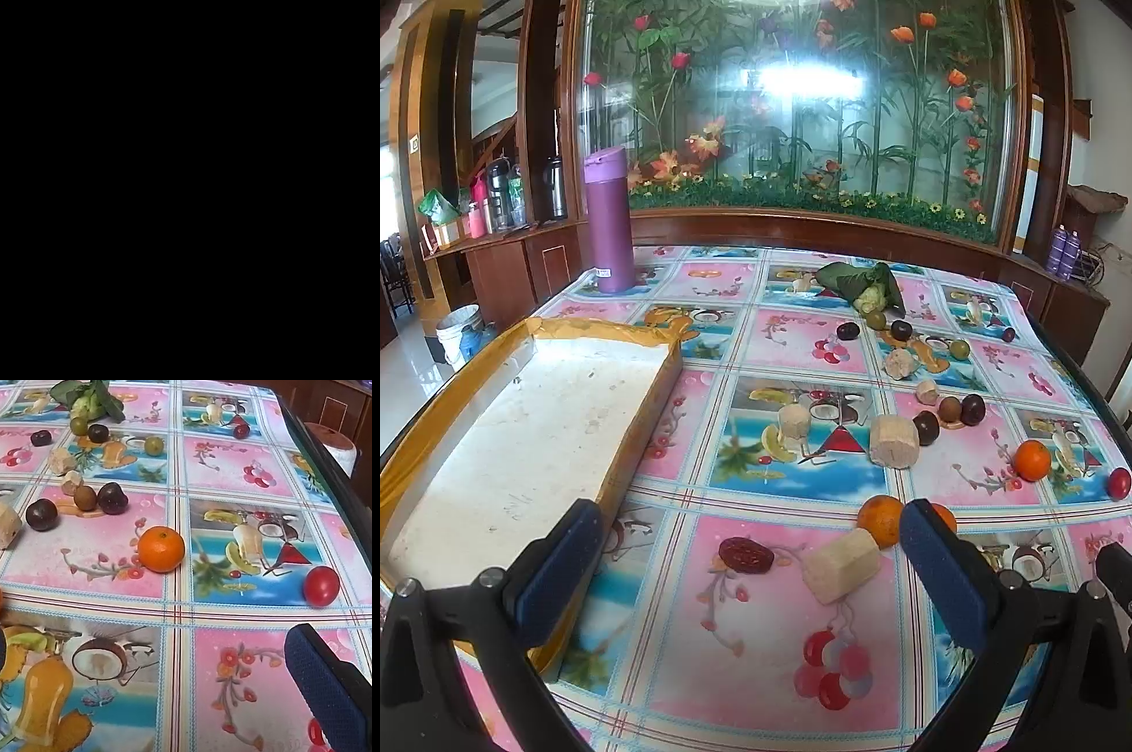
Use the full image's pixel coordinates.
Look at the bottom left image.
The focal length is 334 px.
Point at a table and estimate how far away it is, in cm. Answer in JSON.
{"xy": [254, 611], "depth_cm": 22.7}
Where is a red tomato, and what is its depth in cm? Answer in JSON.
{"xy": [322, 585], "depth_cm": 21.9}
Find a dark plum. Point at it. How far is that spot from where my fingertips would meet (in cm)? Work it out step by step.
Where the fingertips would meet: at (146, 620), depth: about 12.9 cm
Dark plum: at (41, 513), depth: about 27.1 cm
Forward = object depth - fingertip depth = 27.1 - 12.9 = 14.2 cm
Right of the fingertips: about -8.6 cm
Down from the fingertips: about -4.9 cm
Distance = sqrt(forward^2 + right^2 + down^2) = sqrt(14.2^2 + (-8.6)^2 + (-4.9)^2) = 17.3 cm
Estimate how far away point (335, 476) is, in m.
0.384
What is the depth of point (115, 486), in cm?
29.2
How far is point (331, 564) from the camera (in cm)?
26.5
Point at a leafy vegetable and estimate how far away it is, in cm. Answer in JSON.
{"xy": [92, 400], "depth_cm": 44.6}
